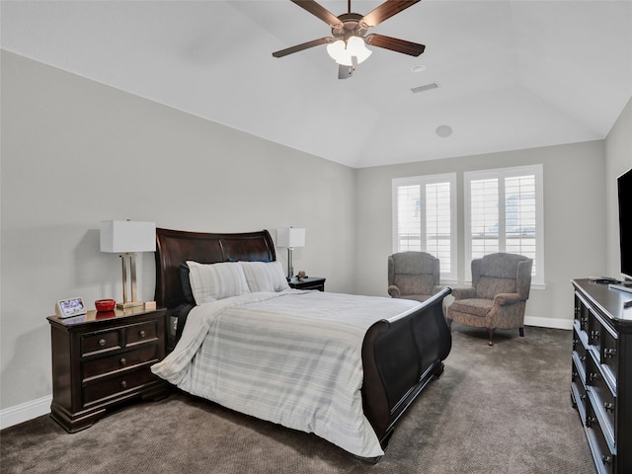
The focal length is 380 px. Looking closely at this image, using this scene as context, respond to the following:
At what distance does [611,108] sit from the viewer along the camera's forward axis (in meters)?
4.14

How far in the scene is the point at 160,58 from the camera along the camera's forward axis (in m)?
3.47

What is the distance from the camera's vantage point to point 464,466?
225 cm

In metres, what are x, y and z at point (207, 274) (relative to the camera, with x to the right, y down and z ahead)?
(-1.05, 0.36, 3.65)

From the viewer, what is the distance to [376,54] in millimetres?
4188

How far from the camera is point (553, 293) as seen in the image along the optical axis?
5.63 metres

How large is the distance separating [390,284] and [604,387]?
3991 millimetres

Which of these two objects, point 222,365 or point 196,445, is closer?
point 196,445

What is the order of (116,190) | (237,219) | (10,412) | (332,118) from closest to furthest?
(10,412) < (116,190) < (237,219) < (332,118)

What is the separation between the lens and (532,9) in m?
3.07

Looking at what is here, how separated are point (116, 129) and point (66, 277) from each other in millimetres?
1404

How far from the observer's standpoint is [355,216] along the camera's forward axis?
7.45 metres

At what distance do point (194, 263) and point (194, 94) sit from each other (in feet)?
5.90

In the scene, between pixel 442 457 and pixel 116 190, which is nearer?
pixel 442 457

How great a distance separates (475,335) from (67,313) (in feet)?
16.1

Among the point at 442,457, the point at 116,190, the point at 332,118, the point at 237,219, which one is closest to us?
the point at 442,457

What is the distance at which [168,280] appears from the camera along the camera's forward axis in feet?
12.2

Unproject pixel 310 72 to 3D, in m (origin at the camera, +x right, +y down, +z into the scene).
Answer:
(-0.07, -2.01, 4.58)

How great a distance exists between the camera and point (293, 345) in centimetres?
264

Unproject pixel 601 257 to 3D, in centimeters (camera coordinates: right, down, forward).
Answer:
(400, 28, 526)

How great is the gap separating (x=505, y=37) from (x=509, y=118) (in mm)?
2043

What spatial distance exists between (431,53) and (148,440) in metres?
4.49

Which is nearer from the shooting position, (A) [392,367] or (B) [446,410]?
(A) [392,367]
